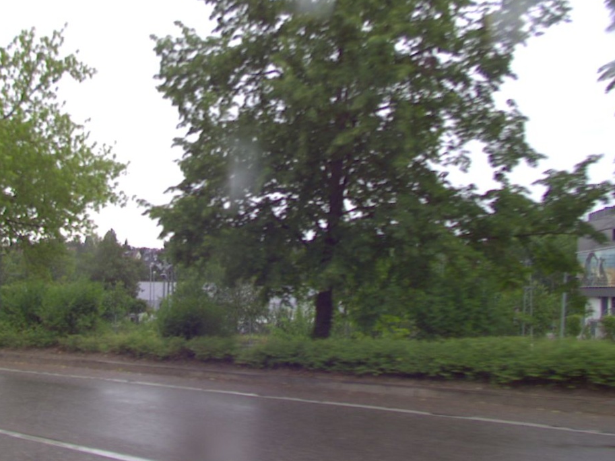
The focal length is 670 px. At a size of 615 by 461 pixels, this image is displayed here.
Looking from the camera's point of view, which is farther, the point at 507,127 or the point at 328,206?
the point at 328,206

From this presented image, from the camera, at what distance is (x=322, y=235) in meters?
11.6

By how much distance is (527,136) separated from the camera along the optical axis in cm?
1075

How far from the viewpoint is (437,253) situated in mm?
12292

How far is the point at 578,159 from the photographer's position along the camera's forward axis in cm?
1194

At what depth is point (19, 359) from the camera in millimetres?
12212

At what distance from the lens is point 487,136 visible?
13.0 m

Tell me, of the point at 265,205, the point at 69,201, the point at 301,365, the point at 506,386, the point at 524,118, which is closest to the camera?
the point at 506,386

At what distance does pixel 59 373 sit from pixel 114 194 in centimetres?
1072

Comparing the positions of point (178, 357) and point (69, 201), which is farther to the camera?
point (69, 201)

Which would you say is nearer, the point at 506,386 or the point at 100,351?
the point at 506,386

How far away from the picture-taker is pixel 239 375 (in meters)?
10.0

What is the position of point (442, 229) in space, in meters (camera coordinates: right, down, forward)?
(1.88, 0.01, 10.20)

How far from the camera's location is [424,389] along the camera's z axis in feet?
28.9

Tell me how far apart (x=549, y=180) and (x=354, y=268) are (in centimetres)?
403

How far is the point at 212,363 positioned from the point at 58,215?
31.3 ft

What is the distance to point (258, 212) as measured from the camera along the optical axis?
12.8 meters

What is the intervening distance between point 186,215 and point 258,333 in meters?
2.27

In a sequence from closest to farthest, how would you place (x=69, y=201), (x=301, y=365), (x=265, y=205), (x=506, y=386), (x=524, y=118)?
(x=506, y=386) → (x=301, y=365) → (x=524, y=118) → (x=265, y=205) → (x=69, y=201)

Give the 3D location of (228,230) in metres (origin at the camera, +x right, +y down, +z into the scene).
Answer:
(-1.28, -0.01, 10.82)

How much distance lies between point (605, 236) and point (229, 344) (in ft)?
20.0

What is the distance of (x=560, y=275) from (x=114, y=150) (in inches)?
533

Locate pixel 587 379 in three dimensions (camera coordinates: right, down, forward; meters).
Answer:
(3.28, 1.76, 8.68)
